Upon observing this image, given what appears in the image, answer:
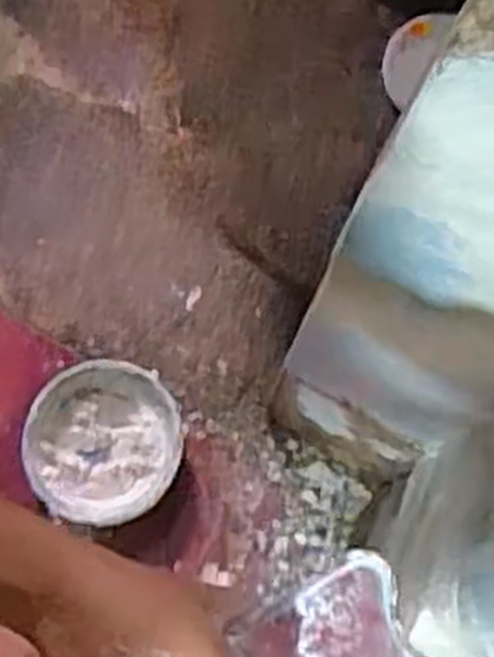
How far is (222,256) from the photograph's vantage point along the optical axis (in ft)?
4.915

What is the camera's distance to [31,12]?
1600 mm

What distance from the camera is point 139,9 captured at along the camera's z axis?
1637 mm

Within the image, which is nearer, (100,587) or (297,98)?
(100,587)

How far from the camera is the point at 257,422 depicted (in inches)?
55.11

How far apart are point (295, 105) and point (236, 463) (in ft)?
1.975

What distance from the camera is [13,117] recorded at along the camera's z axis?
153.3 cm

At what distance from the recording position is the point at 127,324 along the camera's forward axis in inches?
56.45

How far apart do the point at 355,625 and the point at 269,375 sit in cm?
95.9

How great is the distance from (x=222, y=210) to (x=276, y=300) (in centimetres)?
17.4

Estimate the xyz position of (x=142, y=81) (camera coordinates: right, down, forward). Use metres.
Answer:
(-0.173, -0.411, 1.591)

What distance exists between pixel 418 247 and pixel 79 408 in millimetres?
835

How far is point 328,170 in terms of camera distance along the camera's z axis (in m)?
1.564

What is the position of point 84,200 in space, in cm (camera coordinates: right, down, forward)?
(-25.2, -19.8, 150.5)

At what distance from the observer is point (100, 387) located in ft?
4.465

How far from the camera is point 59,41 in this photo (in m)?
1.589

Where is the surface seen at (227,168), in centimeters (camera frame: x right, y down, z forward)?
(-3.1, -25.6, 155.8)

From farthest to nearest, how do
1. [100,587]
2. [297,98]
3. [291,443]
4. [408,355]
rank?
[297,98], [291,443], [408,355], [100,587]

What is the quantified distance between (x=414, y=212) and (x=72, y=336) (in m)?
0.912

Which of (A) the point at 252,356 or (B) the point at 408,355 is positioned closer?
(B) the point at 408,355

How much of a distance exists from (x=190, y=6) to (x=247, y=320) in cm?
58.0

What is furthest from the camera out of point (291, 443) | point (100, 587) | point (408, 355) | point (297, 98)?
point (297, 98)
